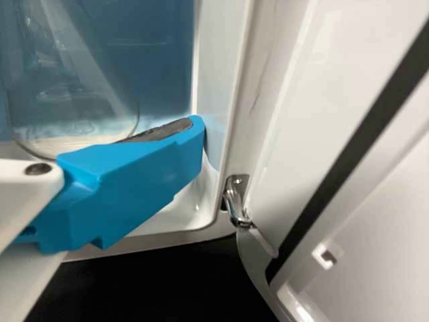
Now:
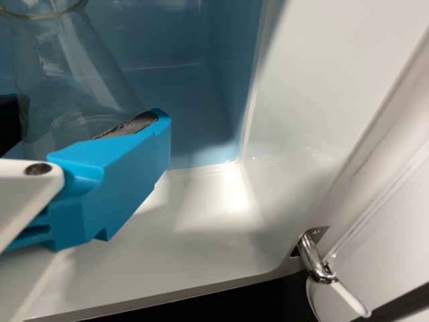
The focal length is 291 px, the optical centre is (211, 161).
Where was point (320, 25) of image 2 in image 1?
out of view
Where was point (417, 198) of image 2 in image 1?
[292, 124]
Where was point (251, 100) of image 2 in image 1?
[196, 65]
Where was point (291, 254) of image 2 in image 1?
[221, 207]
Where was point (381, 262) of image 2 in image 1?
[278, 195]
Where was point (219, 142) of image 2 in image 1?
[176, 113]
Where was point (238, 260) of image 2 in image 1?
[176, 215]
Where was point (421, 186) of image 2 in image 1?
[293, 110]
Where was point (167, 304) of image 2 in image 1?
[107, 257]
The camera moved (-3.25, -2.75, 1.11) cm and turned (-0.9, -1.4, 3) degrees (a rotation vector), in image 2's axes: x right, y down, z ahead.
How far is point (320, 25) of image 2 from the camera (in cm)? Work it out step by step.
In image 1: out of view, so can't triangulate
Estimated depth ~ 9.8 cm
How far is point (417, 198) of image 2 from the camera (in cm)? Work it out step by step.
In image 1: (292, 124)
Lens distortion: small
With the camera's turn undone = (292, 124) rotated by (0.9, 1.4, -3) degrees = (298, 115)
Parallax in x = 298 - 417 = -119 px
Pixels from centre = 298 - 211 = 87 px
Depth = (focal length * move right - pixels from centre * move ahead) / parallax = (291 * (-3.25) - 87 * 1.11) / (-119) = (-945.75 - 96.57) / (-119) = -1042.32 / (-119) = 8.8 cm
